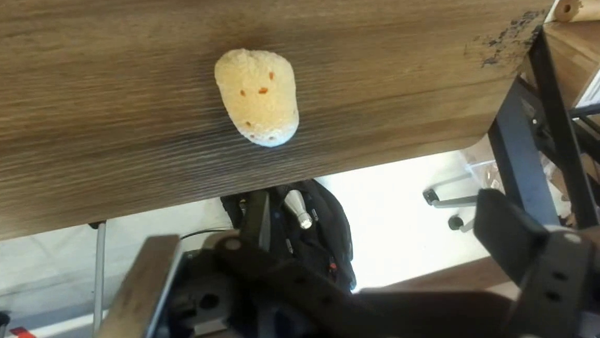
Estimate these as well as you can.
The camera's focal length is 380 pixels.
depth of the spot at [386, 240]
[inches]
65.2 in.

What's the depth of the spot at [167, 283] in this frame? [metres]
0.096 m.

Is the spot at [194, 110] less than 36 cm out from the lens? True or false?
True.

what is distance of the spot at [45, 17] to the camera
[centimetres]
16.0 cm.

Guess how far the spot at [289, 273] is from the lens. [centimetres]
9.7 cm.

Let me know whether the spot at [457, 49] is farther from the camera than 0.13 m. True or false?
True.

